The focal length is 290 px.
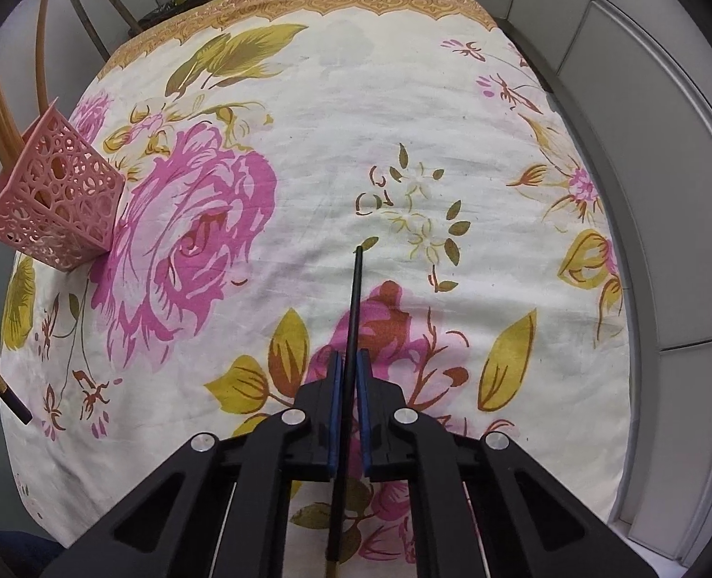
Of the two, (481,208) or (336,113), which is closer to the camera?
(481,208)

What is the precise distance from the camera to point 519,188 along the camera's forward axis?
0.144m

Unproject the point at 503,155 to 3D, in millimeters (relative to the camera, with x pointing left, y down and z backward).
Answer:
(-92, -83, -151)

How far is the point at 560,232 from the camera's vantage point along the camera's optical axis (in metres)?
0.135

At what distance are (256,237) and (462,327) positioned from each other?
11.1 centimetres

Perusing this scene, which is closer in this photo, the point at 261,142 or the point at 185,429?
the point at 185,429

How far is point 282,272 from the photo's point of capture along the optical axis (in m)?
0.138

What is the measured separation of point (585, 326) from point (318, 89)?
0.228m

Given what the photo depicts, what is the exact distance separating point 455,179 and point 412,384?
0.110 meters

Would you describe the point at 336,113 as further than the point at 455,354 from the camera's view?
Yes

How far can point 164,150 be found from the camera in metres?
0.168

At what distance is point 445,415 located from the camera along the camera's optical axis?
11.7cm

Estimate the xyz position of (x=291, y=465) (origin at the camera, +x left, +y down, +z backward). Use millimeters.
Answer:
(17, 46, -65)

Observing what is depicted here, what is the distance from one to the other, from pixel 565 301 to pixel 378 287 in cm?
10.1

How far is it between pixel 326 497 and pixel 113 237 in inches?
8.30

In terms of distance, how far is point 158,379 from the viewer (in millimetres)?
126

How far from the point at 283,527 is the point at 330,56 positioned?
281 millimetres

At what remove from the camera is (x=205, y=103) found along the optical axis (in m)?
0.177

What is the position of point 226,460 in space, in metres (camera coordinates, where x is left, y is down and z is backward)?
(0.034, 0.046, -0.063)

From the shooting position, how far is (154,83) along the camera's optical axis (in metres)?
0.193

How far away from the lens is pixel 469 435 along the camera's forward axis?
0.372 ft
